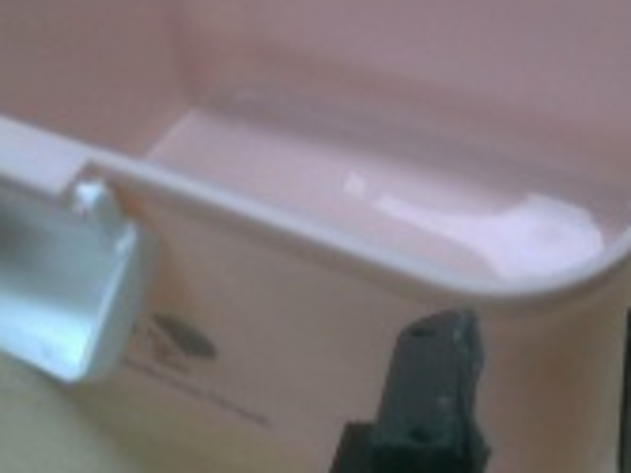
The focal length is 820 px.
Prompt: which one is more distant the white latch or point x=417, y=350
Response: The white latch, I'd say.

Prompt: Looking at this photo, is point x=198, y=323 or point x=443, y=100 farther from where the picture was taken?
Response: Point x=443, y=100.

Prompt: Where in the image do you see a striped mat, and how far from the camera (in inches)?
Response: There isn't a striped mat in this view.

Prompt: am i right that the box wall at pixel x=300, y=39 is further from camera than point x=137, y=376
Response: Yes.

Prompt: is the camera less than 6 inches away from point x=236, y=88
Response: No.

